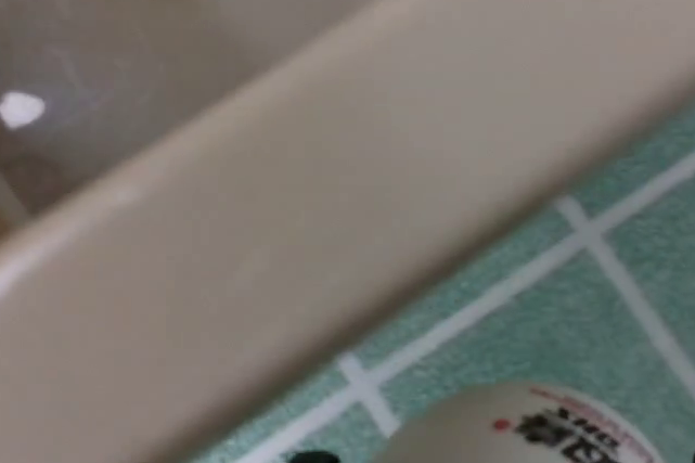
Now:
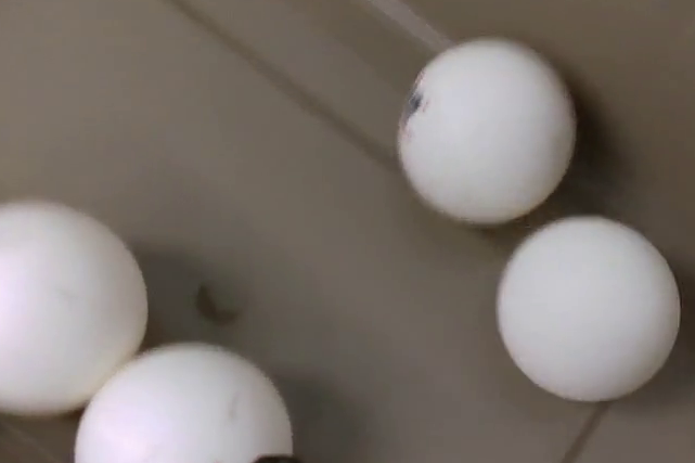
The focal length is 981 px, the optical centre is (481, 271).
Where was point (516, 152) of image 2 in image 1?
out of view
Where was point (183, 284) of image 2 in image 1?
out of view
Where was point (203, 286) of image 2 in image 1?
out of view
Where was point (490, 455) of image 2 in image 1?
out of view
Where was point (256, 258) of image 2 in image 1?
out of view
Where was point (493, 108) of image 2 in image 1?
out of view
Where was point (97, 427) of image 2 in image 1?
out of view
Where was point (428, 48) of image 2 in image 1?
out of view
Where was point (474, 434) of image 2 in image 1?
out of view
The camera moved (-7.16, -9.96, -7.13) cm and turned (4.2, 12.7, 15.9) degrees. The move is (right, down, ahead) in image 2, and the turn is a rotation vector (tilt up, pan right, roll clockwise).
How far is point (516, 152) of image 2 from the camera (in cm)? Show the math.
Same point in image 1: out of view, so can't triangulate
Depth ≈ 20.1 cm
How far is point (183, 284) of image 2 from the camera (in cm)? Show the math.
Same point in image 1: out of view, so can't triangulate
Depth ≈ 21.1 cm
